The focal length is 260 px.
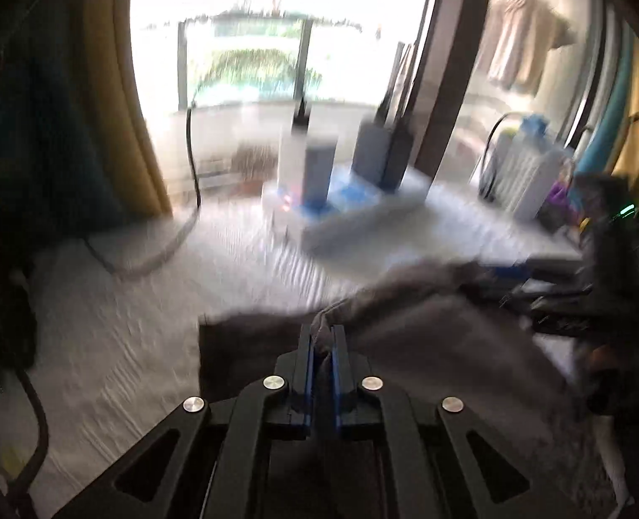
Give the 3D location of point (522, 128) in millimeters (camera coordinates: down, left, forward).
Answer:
(-188, -284, 242)

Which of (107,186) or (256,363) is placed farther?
(107,186)

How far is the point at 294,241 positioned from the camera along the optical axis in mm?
222

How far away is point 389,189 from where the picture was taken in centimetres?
26.4

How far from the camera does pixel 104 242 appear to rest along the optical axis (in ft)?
0.608

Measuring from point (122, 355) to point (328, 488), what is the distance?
0.487 feet

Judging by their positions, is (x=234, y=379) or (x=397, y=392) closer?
(x=397, y=392)

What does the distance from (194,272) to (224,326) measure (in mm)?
72

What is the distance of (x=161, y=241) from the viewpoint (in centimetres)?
20.1

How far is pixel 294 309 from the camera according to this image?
0.178 meters

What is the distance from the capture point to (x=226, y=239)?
0.216 metres

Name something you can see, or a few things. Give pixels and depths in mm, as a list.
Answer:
- garment (430, 326): 145 mm

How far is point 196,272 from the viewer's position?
185 millimetres

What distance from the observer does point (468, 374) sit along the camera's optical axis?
128 millimetres

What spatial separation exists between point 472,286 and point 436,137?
0.282 m

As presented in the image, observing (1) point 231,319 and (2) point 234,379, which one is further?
(1) point 231,319

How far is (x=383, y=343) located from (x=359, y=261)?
96mm

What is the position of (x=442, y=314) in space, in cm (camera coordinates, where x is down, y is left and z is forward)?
(3.5, -8.0, 15.2)
